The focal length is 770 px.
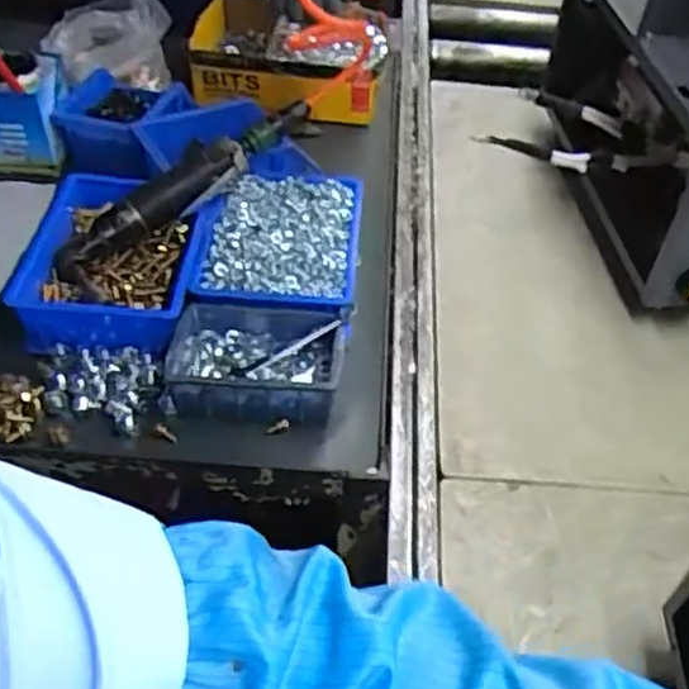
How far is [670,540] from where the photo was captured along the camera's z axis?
0.609 meters

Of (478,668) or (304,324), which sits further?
(304,324)

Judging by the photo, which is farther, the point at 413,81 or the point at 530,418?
the point at 413,81

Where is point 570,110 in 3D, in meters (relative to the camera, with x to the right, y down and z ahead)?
(0.265, -0.273, 0.909)

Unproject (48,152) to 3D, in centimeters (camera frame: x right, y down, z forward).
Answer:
(-33.3, -21.6, 90.3)

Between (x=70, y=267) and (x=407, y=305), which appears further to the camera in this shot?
(x=407, y=305)

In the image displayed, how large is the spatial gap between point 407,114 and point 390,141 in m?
0.063

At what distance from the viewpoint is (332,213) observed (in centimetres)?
78.8

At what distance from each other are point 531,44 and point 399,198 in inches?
20.98

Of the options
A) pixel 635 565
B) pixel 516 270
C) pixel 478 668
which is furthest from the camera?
pixel 516 270

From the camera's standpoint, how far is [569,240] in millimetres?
907

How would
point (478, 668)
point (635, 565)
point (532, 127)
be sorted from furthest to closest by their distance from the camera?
1. point (532, 127)
2. point (635, 565)
3. point (478, 668)

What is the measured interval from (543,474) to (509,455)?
33mm

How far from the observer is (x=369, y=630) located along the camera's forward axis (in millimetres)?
262

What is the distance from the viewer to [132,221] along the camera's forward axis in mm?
760

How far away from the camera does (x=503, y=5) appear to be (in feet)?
4.618

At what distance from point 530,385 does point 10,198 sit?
0.602 meters

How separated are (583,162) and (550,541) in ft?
1.457

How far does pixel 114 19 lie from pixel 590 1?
637 millimetres

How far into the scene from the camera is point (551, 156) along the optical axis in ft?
2.726

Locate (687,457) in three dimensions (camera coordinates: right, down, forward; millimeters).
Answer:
(305, 101, 671)

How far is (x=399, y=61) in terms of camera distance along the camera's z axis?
1134mm

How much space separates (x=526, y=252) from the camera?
902 millimetres
